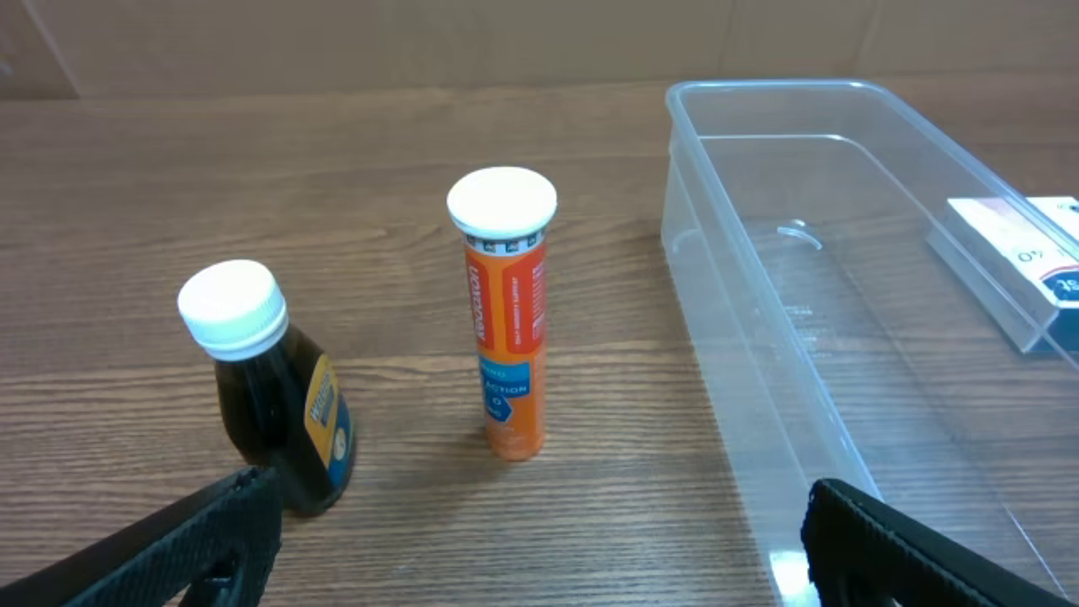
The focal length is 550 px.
If the container near [879, 393] were pushed a little toward the right edge of the frame, would it get farther from the centre? yes
Is the dark bottle near [287, 415] most distant from the right or left edge of the photo? right
If you covered the half of the photo that doesn't show the dark bottle near [287, 415], which half would stay visible, left or right? left
